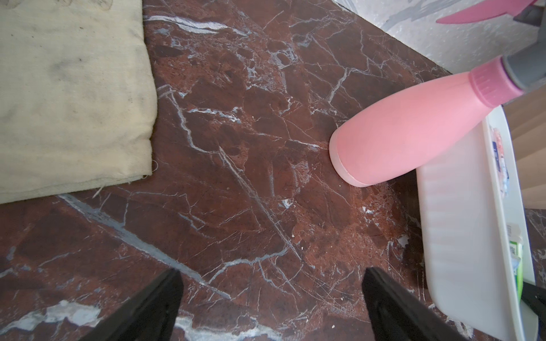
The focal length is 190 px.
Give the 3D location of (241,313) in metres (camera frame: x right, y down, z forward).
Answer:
(-0.027, 0.119, 0.169)

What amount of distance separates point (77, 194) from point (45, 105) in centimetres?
7.3

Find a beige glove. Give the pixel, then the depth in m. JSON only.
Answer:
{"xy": [67, 97], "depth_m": 0.160}

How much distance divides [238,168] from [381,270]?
0.491 feet

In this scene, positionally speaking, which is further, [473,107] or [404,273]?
[404,273]

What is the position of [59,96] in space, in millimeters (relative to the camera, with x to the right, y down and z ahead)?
(-176, -56, 158)

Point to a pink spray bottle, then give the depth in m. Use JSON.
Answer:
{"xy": [407, 130], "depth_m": 0.160}

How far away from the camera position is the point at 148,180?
171 mm

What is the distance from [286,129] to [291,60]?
0.105 m

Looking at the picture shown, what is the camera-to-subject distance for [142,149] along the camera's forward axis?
0.542 feet

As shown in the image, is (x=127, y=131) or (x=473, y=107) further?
(x=127, y=131)

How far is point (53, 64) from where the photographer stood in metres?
0.162

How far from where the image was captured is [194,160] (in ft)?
0.621

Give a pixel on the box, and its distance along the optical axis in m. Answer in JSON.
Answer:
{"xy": [461, 236], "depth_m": 0.168}

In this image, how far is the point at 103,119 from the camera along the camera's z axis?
0.164 m

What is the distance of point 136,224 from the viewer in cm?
16.0

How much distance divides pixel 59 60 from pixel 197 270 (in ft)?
0.680

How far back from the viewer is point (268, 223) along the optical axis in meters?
0.199

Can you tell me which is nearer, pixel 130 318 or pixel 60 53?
pixel 130 318

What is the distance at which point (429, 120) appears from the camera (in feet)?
0.491
